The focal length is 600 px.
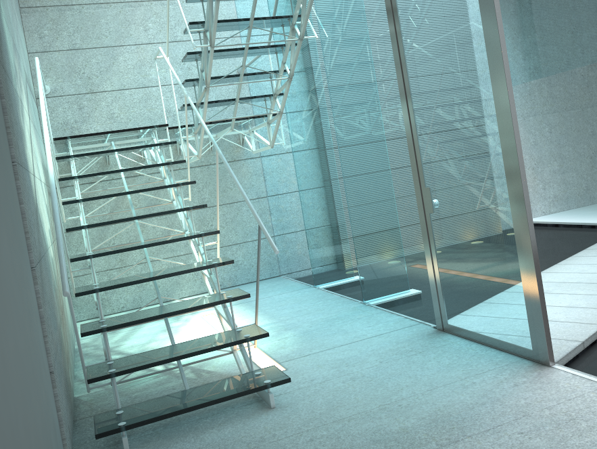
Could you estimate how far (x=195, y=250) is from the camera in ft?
12.7

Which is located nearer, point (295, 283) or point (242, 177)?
point (295, 283)

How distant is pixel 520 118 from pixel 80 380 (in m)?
5.70

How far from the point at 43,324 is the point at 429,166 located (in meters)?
2.00

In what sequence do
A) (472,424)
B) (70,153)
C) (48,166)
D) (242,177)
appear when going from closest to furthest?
1. (472,424)
2. (48,166)
3. (70,153)
4. (242,177)

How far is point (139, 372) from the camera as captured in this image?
3.56 m

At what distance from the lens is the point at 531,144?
7149 millimetres

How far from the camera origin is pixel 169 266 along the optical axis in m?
5.69

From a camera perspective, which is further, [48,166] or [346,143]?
[346,143]

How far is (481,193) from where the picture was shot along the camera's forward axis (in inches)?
111

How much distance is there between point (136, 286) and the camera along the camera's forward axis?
5586 millimetres

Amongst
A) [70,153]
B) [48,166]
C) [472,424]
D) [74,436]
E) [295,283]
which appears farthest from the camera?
[295,283]

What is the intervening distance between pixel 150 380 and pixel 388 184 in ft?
5.83

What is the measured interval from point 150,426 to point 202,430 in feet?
0.95

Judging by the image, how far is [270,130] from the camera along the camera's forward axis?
503 centimetres

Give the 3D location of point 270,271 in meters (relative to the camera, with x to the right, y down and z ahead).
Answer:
(-0.28, 0.47, 6.03)

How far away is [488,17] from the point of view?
2.52m

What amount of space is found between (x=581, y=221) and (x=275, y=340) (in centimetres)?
417

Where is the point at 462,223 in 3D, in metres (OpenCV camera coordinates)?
(0.82, 0.00, 3.00)

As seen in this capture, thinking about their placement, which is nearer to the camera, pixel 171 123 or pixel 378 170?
pixel 378 170

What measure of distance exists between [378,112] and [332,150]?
2.56 ft

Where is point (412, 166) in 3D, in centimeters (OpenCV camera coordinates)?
(63, -32, 333)

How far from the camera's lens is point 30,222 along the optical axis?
7.92ft
